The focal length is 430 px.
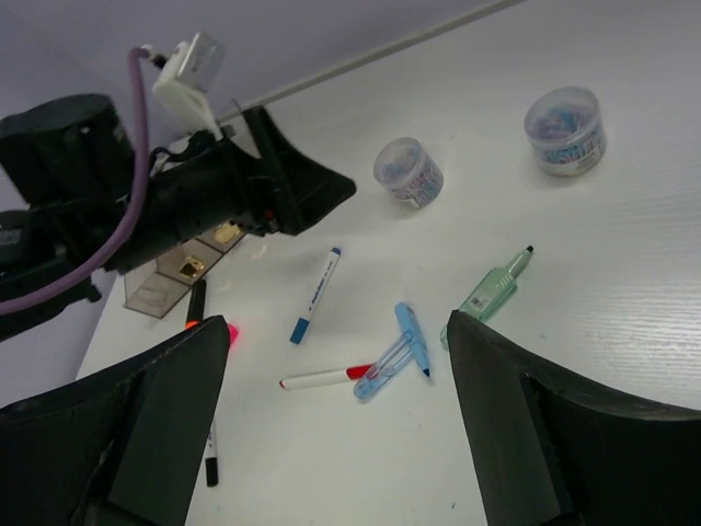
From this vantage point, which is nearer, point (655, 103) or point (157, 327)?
point (655, 103)

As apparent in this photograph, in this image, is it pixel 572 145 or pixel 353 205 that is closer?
pixel 572 145

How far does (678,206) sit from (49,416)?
1.327ft

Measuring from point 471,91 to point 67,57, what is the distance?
0.768 m

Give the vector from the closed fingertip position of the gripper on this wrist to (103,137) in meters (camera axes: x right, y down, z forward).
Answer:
(-0.145, -0.097, 0.109)

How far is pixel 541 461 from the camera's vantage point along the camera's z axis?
0.250 feet

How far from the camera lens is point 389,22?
0.634 metres

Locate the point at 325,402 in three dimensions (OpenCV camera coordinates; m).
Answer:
(-0.028, 0.140, 0.445)

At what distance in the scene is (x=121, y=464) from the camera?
8.0cm

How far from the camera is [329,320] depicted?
48.6 cm

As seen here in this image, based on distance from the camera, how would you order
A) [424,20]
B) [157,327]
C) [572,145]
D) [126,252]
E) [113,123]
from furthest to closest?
[157,327]
[424,20]
[572,145]
[126,252]
[113,123]

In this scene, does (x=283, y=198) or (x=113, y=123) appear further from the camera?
(x=283, y=198)

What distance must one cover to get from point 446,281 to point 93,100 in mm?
318

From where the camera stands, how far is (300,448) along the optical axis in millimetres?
441

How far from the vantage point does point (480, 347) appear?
0.368 ft

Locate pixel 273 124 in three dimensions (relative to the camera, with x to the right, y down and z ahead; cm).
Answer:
(-5.7, -10.2, 31.0)

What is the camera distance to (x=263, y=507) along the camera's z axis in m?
0.438

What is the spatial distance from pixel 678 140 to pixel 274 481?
1.588 feet

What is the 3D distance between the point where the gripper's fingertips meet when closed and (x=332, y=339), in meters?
0.331

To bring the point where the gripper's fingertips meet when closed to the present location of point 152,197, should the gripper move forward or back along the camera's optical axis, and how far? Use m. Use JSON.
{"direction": "forward", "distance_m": 0.150}

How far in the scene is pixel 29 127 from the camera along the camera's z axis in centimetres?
24.4

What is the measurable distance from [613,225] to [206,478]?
49.8 centimetres

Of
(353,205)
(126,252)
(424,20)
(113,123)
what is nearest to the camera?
(113,123)

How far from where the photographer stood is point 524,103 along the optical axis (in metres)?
0.452

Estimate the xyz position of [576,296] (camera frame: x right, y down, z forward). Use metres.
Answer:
(0.181, 0.024, 0.347)

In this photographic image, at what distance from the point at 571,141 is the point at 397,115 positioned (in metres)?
0.254

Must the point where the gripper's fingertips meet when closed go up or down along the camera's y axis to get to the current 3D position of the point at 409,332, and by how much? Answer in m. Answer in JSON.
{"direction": "down", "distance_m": 0.042}
